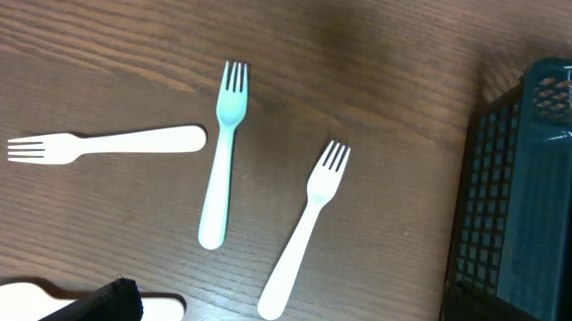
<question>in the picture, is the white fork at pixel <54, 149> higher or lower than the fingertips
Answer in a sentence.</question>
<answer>In the picture, the white fork at pixel <54, 149> appears higher than the fingertips.</answer>
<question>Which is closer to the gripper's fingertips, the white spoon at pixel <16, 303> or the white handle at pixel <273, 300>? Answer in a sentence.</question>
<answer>The white handle sits closer.</answer>
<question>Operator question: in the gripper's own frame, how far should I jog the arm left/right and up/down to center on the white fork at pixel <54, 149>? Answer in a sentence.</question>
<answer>The sideways and vertical offset from the gripper's axis to the white fork at pixel <54, 149> is 20.0 centimeters to the left and 2.5 centimeters down.</answer>
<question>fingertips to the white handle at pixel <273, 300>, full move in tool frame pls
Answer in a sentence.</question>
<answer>It's 1.3 centimeters to the left, 14.3 centimeters down and 13.6 centimeters forward in the gripper's frame.</answer>
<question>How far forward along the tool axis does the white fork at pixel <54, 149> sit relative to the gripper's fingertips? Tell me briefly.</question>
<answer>Something like 19.0 centimeters.</answer>
